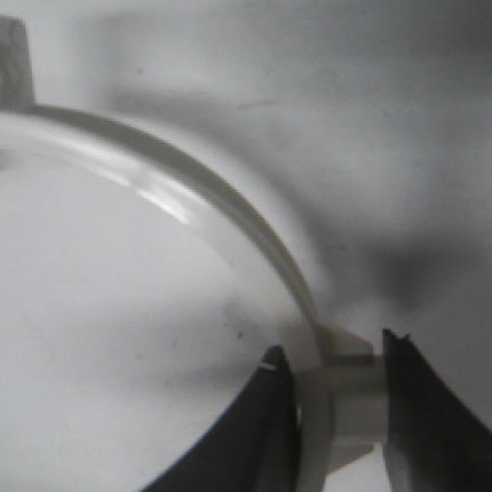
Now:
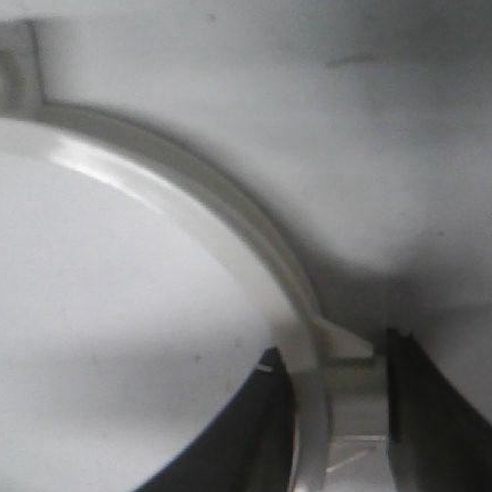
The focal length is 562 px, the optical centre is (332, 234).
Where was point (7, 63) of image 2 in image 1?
moved
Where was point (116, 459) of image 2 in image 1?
[80, 440]
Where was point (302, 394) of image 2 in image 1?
moved
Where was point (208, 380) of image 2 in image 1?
[155, 370]
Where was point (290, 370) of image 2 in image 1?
on the gripper
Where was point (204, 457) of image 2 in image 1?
on the gripper
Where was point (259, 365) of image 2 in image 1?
on the gripper
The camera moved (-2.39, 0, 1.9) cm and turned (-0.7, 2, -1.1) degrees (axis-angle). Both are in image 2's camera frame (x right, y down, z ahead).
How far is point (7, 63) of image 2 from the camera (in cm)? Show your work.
Same point in image 1: it moved, so can't triangulate
Depth by eye ≈ 9.6 cm
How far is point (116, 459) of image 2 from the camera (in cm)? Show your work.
Same point in image 1: (80, 440)
Lens distortion: small
Corrected for the turn = (80, 440) rotated by (0.7, -2, 1.1) degrees = (53, 430)
Disparity in x = 53 − 116 = -63 px
Pixels from centre = 53 − 332 = -279 px
Depth = (focal length × move right − pixels from centre × move ahead) / disparity = (562 × (-2.39) − (-279) × 1.9) / (-63) = (-1343.18 − (-530.1)) / (-63) = -813.08 / (-63) = 12.9 cm
